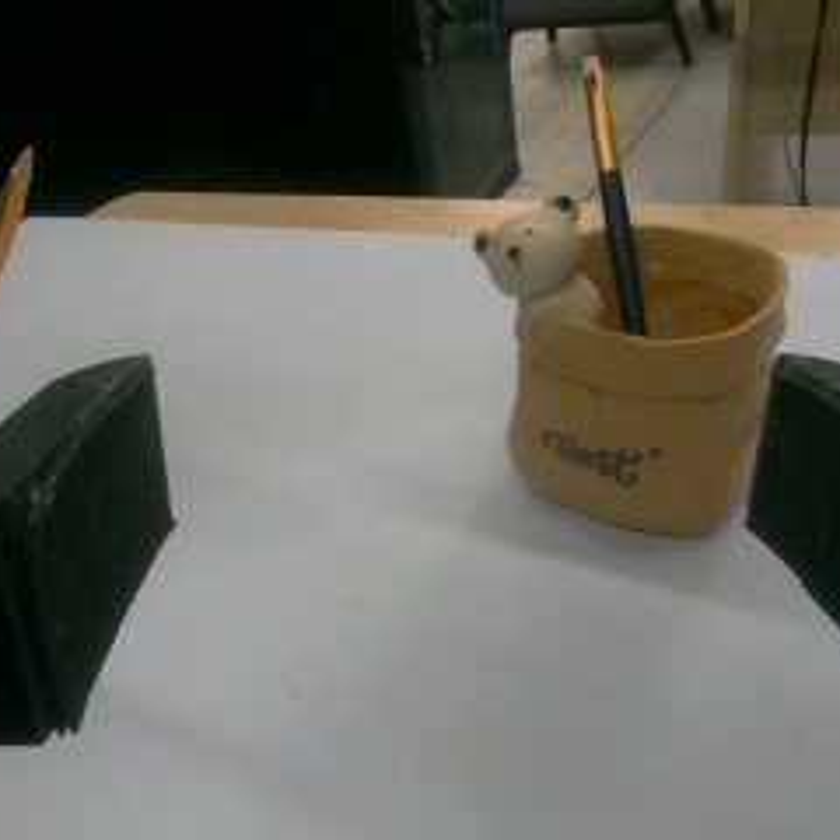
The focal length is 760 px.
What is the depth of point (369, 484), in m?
0.293
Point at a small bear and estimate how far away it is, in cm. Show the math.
Position in the image: (526, 250)
Edge pixels: (523, 214), (546, 317)
Span in the image = sqrt((546 - 523)^2 + (317 - 214)^2) = 106 px
True span: about 2.9 cm
Distance from the camera = focal length * true span / span in the image = 760 * 2.9 / 106 = 20.8 cm
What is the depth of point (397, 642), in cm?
23.2
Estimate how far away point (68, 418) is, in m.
0.080
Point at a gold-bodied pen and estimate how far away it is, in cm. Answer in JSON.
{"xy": [600, 106], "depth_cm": 25.0}
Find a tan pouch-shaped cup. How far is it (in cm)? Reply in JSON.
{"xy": [635, 425], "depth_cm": 21.9}
